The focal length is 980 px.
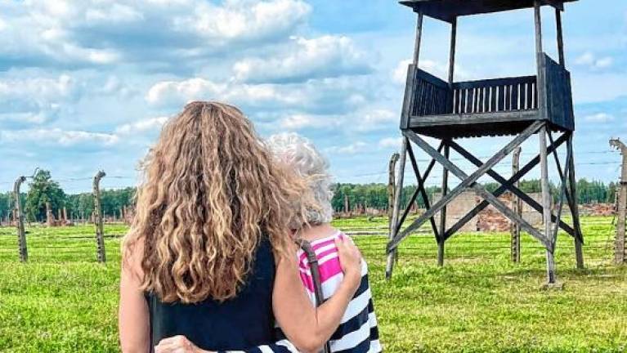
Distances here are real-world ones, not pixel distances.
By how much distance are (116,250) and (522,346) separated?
75.0 ft

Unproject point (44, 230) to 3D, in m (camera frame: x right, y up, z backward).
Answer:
(-16.31, -3.30, -59.47)

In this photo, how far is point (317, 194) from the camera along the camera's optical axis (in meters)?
3.80

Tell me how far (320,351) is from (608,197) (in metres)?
75.6

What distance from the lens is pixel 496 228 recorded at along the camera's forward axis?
43.3 m

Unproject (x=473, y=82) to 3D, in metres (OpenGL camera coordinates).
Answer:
(3.00, 1.75, -18.34)

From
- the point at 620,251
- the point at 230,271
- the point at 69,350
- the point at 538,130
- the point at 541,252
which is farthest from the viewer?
the point at 541,252

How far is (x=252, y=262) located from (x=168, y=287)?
0.29 m

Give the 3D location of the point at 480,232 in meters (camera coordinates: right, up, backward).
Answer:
(7.23, -2.43, -42.53)

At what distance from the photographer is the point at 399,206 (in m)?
17.1

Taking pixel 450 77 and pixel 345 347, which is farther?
pixel 450 77

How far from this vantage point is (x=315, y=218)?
3.78 m

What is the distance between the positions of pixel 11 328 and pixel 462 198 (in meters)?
36.4

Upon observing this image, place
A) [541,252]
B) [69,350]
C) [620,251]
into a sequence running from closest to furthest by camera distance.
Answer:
[69,350]
[620,251]
[541,252]

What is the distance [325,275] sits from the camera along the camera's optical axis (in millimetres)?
3695

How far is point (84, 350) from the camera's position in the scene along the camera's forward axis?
9203 millimetres

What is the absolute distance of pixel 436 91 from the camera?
17875mm

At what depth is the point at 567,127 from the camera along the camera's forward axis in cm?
1802

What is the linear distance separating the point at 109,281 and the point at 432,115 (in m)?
5.95

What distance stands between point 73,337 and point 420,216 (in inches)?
307

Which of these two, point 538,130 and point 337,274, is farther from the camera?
point 538,130

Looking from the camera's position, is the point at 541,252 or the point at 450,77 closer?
the point at 450,77

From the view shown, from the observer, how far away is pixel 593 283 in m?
16.5
